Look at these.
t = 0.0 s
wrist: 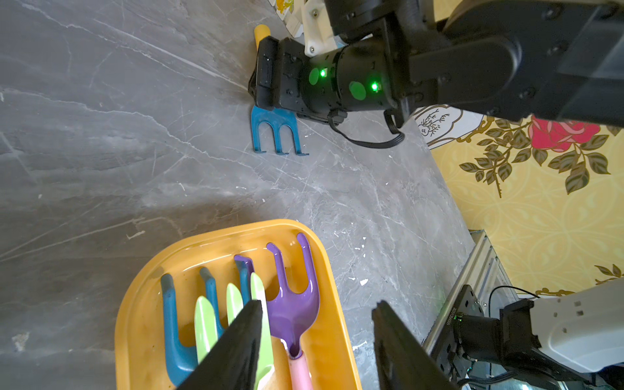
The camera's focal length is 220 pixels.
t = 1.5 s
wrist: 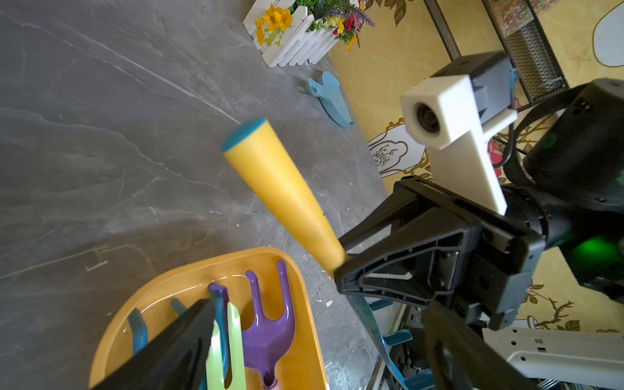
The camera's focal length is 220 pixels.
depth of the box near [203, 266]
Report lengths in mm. 172
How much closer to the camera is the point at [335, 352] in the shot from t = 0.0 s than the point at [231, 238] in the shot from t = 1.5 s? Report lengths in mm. 48
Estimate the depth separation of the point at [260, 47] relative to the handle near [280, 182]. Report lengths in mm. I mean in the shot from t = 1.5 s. 323
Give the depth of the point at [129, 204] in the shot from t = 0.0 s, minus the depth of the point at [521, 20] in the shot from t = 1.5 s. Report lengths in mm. -193
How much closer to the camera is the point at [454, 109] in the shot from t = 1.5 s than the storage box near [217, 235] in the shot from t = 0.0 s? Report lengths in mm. 67
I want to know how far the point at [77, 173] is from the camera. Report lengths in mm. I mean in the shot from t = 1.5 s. 186
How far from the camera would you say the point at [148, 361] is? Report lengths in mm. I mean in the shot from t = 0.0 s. 174
